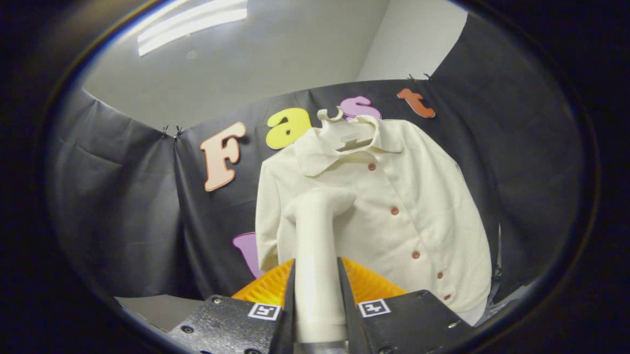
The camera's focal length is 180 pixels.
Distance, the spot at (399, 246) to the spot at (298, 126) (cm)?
~73.6 cm.

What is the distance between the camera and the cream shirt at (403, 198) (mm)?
~279 mm.

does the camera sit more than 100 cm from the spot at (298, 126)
No.

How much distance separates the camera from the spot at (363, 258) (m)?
~0.235 m.

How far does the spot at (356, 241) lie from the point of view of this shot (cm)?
~24.9 cm.

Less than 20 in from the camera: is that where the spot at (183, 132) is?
No.

